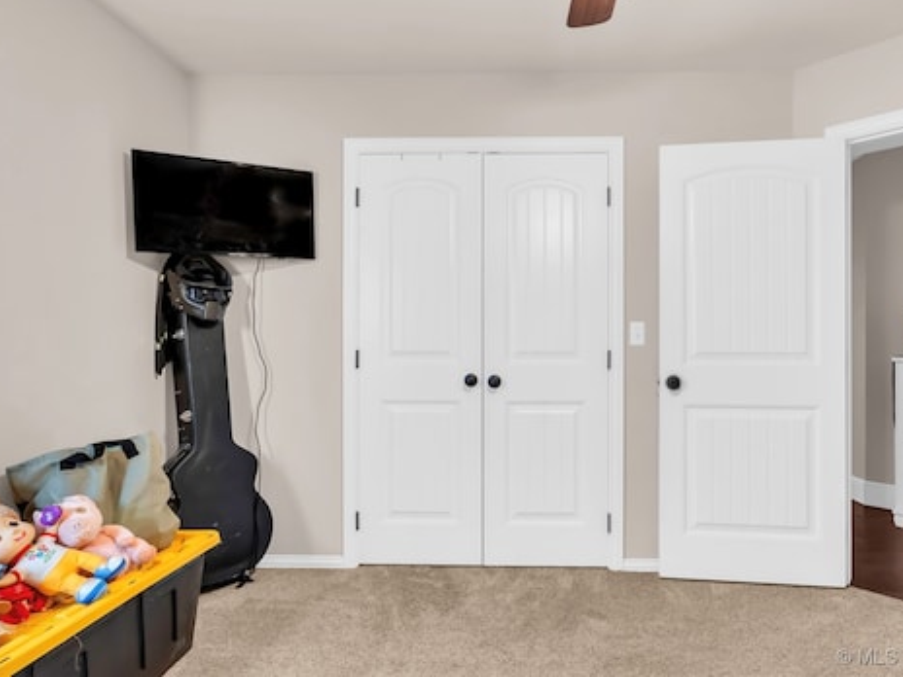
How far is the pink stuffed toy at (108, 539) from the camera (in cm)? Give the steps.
Opposite edges: (55, 503), (142, 567)
Physical span: about 32.3 cm
Apparent span = sqrt((142 - 55)^2 + (567 - 503)^2) = 108 px
Focal length: about 590 px
Depth = focal length * physical span / apparent span = 590 * 32.3 / 108 = 176.5 cm
